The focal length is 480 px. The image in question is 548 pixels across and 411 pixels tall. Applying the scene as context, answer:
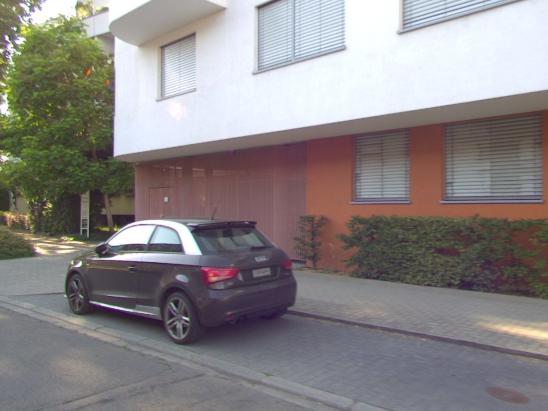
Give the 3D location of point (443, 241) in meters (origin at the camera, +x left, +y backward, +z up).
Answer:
(-3.23, -8.81, -0.67)

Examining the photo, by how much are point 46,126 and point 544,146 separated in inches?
727

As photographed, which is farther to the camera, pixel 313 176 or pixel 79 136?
pixel 79 136

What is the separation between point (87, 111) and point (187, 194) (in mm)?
6429

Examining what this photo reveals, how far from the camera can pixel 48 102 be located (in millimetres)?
19247

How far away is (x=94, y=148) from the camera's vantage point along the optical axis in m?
19.5

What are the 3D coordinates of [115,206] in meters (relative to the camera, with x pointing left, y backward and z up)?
(9.50, -29.84, -0.06)

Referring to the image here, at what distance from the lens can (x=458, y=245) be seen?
8.30 metres

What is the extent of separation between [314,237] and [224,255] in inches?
234

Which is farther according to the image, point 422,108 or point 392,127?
point 392,127

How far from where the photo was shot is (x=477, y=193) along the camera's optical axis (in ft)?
29.1

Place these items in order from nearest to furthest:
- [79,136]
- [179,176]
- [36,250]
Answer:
1. [179,176]
2. [36,250]
3. [79,136]

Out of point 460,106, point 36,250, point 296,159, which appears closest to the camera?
point 460,106

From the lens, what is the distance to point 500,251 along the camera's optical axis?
8.31m

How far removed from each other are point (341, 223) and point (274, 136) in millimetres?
2539

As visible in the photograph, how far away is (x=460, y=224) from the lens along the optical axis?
8204 mm

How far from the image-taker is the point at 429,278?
339 inches

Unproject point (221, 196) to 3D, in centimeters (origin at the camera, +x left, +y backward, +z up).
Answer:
(153, -1441, 27)

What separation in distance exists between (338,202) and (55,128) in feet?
42.0

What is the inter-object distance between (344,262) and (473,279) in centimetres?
285

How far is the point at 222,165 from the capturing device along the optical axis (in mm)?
14392

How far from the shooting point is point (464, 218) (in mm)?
8901

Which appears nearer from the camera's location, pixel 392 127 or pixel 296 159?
pixel 392 127
